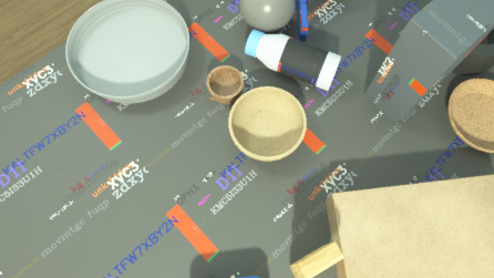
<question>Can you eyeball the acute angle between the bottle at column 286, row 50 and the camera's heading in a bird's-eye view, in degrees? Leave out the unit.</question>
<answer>64</answer>
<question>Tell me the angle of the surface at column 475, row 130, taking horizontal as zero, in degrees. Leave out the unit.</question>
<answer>0</answer>
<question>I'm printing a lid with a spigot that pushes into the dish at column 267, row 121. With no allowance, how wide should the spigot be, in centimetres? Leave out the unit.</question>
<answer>7.6</answer>
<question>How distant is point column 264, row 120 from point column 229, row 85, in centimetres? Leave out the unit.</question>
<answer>5.8</answer>
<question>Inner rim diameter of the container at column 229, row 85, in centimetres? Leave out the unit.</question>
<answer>3.5</answer>
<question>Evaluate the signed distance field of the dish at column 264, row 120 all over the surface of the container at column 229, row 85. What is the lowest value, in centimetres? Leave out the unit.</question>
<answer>0.9</answer>
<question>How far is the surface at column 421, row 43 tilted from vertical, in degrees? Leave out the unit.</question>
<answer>0</answer>
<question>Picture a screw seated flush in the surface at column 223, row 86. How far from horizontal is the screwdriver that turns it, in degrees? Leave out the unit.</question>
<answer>90</answer>
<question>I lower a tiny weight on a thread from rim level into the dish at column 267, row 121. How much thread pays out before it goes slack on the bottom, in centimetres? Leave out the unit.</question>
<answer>2.7</answer>
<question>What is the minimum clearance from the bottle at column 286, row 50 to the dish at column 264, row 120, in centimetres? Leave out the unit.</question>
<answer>2.6</answer>
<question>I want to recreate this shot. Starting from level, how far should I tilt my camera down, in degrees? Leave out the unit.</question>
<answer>72</answer>
